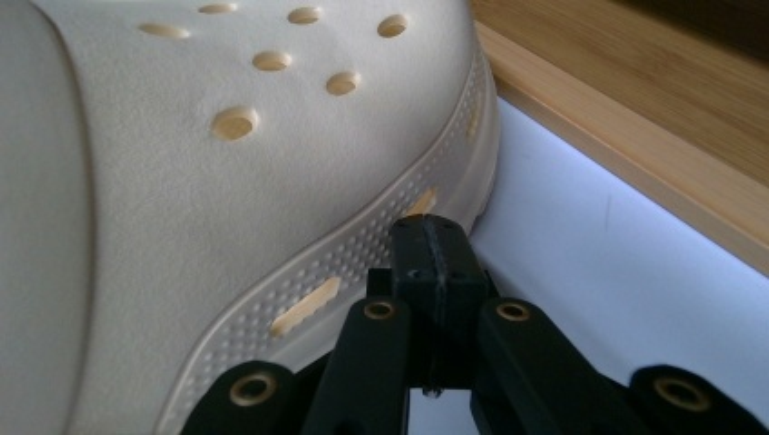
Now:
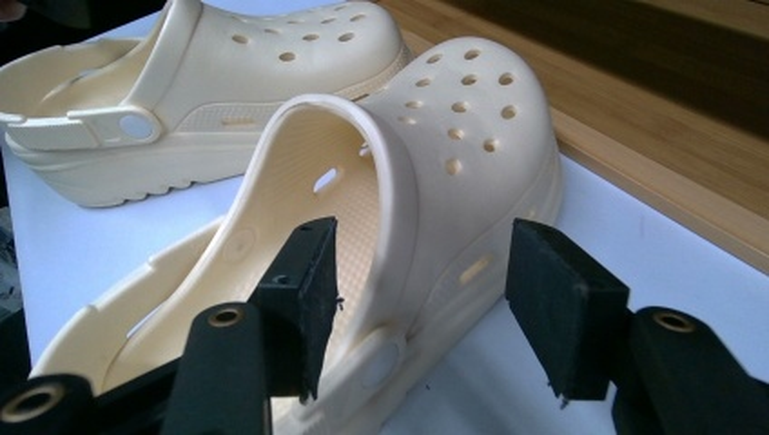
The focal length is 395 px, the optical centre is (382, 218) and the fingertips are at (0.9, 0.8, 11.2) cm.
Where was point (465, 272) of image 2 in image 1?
[286, 311]
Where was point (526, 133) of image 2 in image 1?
[421, 61]
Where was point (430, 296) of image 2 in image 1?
[194, 360]
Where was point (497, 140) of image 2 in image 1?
[360, 73]
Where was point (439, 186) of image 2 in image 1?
[177, 165]
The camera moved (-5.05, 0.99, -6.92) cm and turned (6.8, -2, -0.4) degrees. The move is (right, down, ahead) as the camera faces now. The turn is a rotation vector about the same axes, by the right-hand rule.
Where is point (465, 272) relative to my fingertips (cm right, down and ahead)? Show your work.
Match in image 1: (286, 311)
Lens distortion: small
With the camera's turn undone = (286, 311) rotated by (-6.8, 2, 0.4) degrees = (297, 361)
Disparity in x = 297 − 465 = -168 px
Pixels from centre = 297 − 382 = -85 px
Depth = (focal length × move right − pixels from centre × move ahead) ÷ disparity = (395 × (-5.05) − (-85) × (-6.92)) ÷ (-168) = (-1994.75 − 588.2) ÷ (-168) = -2582.95 ÷ (-168) = 15.4 cm
Right of the camera = (x − centre x) × depth ÷ focal length = (465 − 382) × 15.4 ÷ 395 = 3.2 cm
Down from the camera = (y − centre y) × depth ÷ focal length = (272 − 218) × 15.4 ÷ 395 = 2.1 cm
From the fingertips = (right, down, depth) − fingertips = (3.2, 2.1, 15.4) − (0.9, 0.8, 11.2) = (2.3, 1.3, 4.2) cm
Between the fingers? no
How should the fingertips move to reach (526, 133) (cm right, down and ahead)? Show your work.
Match in image 1: (421, 61)
Lens distortion: small
With the camera's turn undone = (421, 61) rotated by (-6.8, 2, 0.4) degrees = (434, 113)
Disparity in x = 434 − 526 = -92 px
Pixels from centre = 434 − 382 = 52 px
Depth = (focal length × move right − pixels from centre × move ahead) ÷ disparity = (395 × (-5.05) − 52 × (-6.92)) ÷ (-92) = (-1994.75 − (-359.84)) ÷ (-92) = -1634.91 ÷ (-92) = 17.8 cm
Right of the camera = (x − centre x) × depth ÷ focal length = (526 − 382) × 17.8 ÷ 395 = 6.5 cm
Down from the camera = (y − centre y) × depth ÷ focal length = (133 − 218) × 17.8 ÷ 395 = -3.8 cm
From the fingertips = (right, down, depth) − fingertips = (6.5, -3.8, 17.8) − (0.9, 0.8, 11.2) = (5.6, -4.6, 6.6) cm
Between the fingers? no
